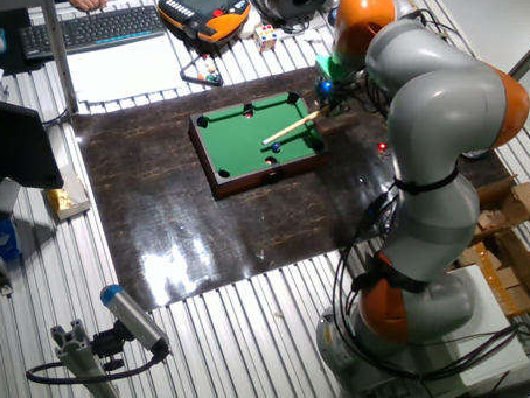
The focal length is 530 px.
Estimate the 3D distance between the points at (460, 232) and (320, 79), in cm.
67.4
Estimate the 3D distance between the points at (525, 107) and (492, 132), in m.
0.069
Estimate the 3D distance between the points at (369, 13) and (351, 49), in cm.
10.3
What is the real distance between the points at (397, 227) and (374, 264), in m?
0.087
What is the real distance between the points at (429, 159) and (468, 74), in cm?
14.7
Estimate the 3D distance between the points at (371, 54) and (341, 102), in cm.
37.9
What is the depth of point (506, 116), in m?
0.802
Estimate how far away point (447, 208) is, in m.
0.865
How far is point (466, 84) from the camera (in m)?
0.805
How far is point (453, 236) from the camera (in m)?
0.887
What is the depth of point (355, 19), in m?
1.101
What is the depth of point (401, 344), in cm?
97.6
